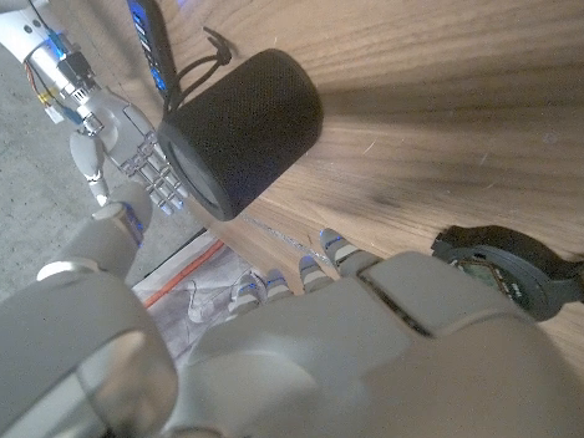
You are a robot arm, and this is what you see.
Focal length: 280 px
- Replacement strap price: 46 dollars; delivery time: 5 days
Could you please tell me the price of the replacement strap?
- The replacement strap costs 46 dollars.
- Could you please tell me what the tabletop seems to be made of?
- The tabletop seems to be made of wood, or something with a wood-grain finish.
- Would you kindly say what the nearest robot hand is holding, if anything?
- The nearest robot hand doesn't appear to be gripping anything.
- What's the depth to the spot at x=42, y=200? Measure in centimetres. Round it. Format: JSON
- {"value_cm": 76}
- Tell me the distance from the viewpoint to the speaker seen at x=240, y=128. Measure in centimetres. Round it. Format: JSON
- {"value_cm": 18}
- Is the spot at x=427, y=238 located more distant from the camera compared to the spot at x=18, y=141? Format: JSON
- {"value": false}
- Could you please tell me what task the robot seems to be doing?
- The robot seems to be reaching over a table to handle the objects lying on it.
